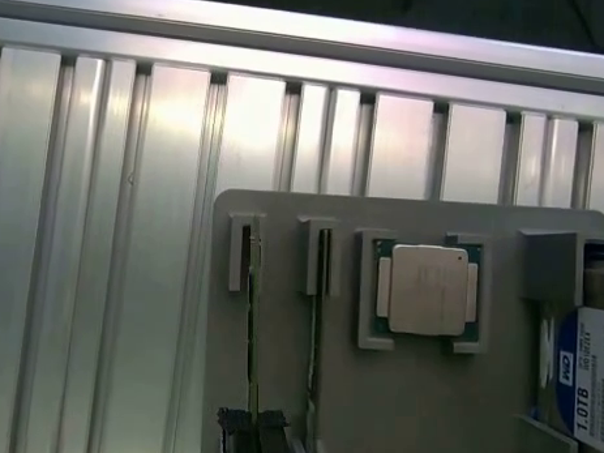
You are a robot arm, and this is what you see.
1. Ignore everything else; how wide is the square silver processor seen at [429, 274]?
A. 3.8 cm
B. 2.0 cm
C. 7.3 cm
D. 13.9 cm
A.
